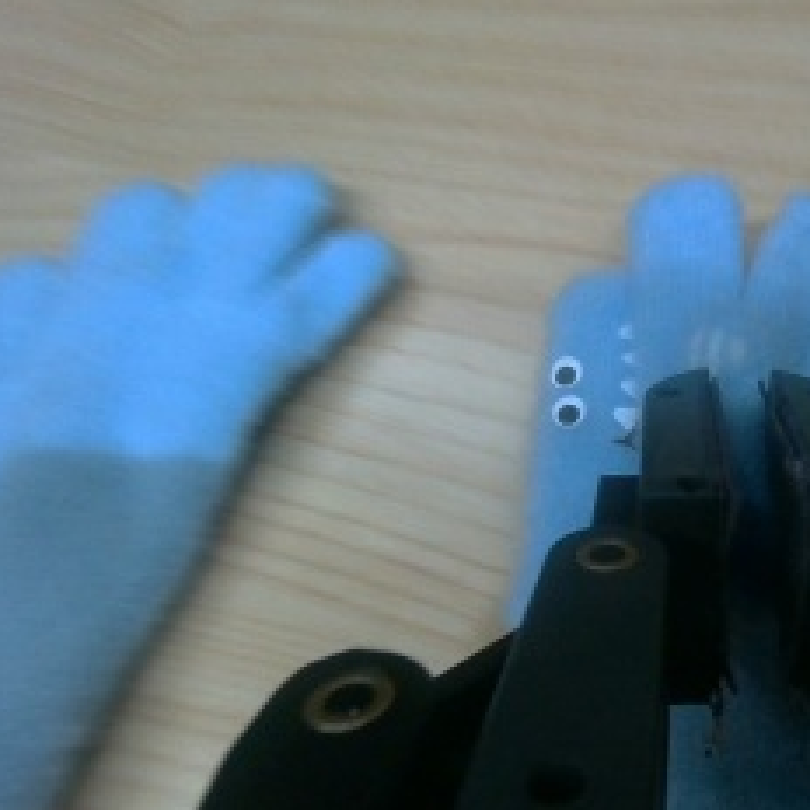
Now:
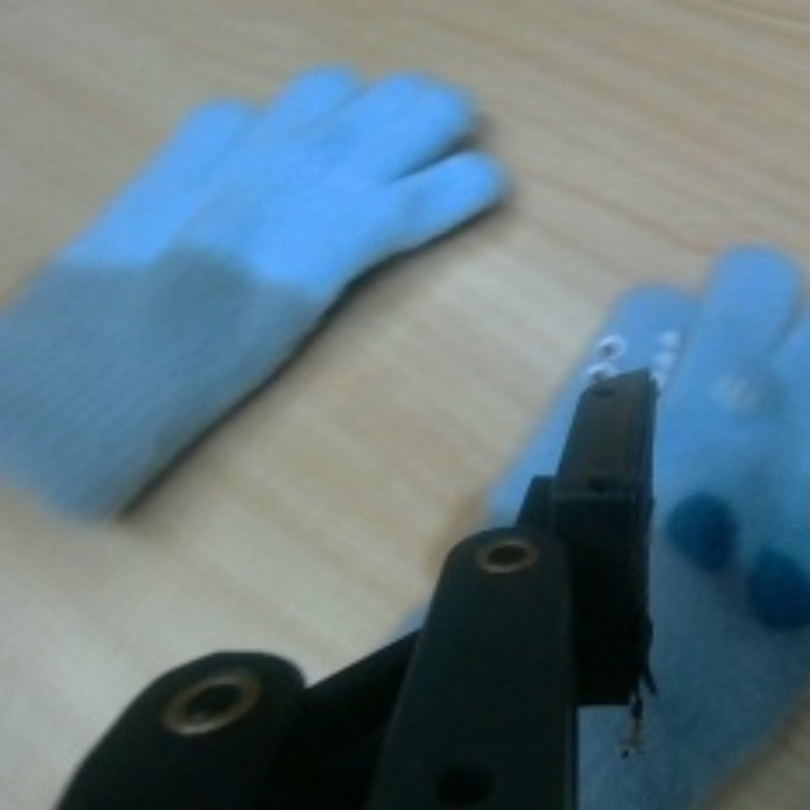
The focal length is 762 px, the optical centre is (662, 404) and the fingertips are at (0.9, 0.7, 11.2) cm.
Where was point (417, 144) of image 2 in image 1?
[276, 243]
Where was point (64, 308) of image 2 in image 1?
out of view
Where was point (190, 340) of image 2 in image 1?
[69, 571]
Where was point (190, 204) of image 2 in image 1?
[15, 399]
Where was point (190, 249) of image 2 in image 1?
[34, 454]
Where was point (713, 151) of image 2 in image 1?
[610, 151]
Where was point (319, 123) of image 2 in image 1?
[149, 255]
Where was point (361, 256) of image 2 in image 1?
[255, 393]
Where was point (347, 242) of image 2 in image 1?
[233, 382]
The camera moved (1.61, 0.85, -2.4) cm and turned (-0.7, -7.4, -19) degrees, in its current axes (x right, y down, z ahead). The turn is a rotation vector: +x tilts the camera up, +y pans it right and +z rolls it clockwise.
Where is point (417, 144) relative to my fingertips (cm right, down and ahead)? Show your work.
In image 1: (276, 243)
Lens distortion: small
Corrected for the turn = (276, 243) rotated by (0.7, 7.4, 19) degrees = (460, 146)
Disparity in x = 460 - 417 = 43 px
Pixels from centre = 460 - 662 = -202 px
Depth = (focal length × move right - pixels from centre × move ahead) / disparity = (762 × 1.61 - (-202) × (-2.4)) / 43 = (1226.82 - 484.8) / 43 = 742.02 / 43 = 17.3 cm
Right of the camera = (x - centre x) × depth / focal length = (417 - 662) × 17.3 / 762 = -5.6 cm
Down from the camera = (y - centre y) × depth / focal length = (144 - 404) × 17.3 / 762 = -5.9 cm
Offset = (right, down, depth) - fingertips = (-5.6, -5.9, 17.3) - (0.9, 0.7, 11.2) = (-6.5, -6.6, 6.1) cm
Is that point where the fingertips would close? no
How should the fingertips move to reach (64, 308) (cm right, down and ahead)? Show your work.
In image 1: out of view, so can't triangulate
Depth by eye ≈ 16.1 cm
Right of the camera ≈ -12.8 cm
Down from the camera ≈ -2.0 cm
Offset = (right, down, depth) - fingertips = (-12.8, -2.0, 16.1) - (0.9, 0.7, 11.2) = (-13.7, -2.7, 4.9) cm
Is that point where the fingertips would close? no
